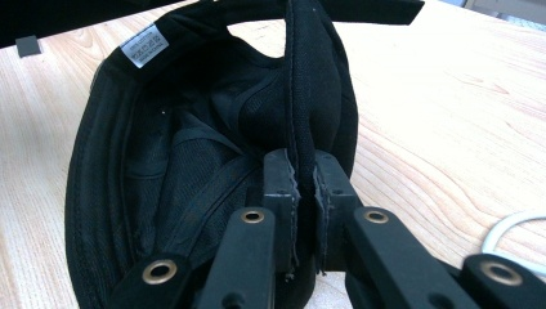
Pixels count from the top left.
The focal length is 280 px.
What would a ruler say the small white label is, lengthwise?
2.8 cm

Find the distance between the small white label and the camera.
19.6 cm

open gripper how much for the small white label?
1.8 cm

